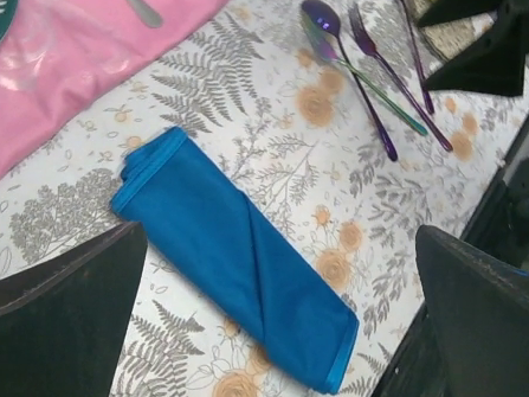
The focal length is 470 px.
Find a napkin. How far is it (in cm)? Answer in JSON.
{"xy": [199, 221], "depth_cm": 38.6}
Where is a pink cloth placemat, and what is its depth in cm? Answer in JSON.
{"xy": [75, 40], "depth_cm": 37.4}
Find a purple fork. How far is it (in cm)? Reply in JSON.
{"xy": [367, 44], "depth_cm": 55.2}
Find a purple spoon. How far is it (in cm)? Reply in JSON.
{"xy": [322, 14], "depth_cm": 51.4}
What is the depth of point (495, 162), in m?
0.620
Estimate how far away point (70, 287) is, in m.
0.098
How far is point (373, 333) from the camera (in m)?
0.463
